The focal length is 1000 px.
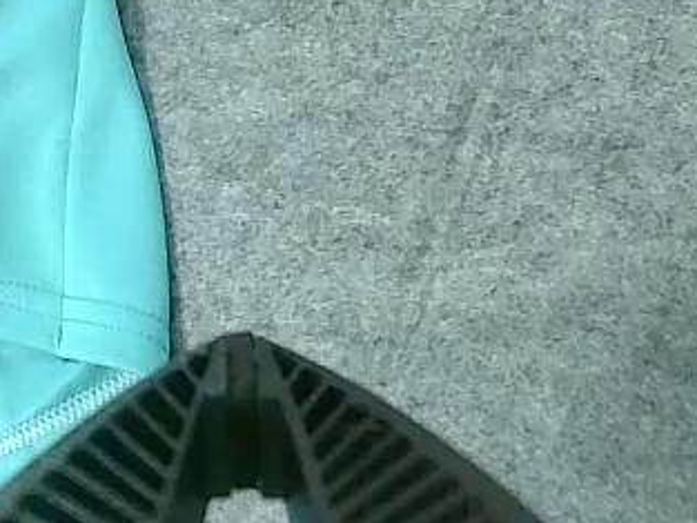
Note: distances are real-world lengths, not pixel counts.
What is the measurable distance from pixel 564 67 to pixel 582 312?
0.071 meters

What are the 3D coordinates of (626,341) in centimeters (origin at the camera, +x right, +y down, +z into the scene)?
(7.2, 2.1, 26.6)

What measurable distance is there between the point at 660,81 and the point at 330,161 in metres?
0.096

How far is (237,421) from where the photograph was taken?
12.6 centimetres

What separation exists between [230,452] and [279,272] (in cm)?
16.6

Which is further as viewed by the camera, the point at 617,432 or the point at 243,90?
the point at 243,90

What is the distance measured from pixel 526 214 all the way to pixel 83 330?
0.425 feet

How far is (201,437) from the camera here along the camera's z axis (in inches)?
4.75

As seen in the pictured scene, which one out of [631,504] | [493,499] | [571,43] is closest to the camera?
[493,499]

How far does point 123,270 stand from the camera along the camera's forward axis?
0.955ft

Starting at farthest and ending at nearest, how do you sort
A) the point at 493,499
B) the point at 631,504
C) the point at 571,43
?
the point at 571,43 → the point at 631,504 → the point at 493,499

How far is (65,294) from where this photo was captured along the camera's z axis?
29.5 cm

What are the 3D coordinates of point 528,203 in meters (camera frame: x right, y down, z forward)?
(0.050, -0.016, 0.280)

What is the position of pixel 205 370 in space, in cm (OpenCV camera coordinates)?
(-1.8, 1.4, 13.0)

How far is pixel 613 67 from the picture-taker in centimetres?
28.5

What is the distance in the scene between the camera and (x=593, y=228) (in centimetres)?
27.5

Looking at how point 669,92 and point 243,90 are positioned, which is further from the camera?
point 243,90

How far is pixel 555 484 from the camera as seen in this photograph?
261mm

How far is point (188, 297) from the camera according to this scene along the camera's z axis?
0.966 ft

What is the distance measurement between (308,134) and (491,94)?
2.17 inches

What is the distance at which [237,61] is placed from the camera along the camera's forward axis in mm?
311

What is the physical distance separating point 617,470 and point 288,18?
16.3cm

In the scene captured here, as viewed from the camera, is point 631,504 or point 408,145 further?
point 408,145
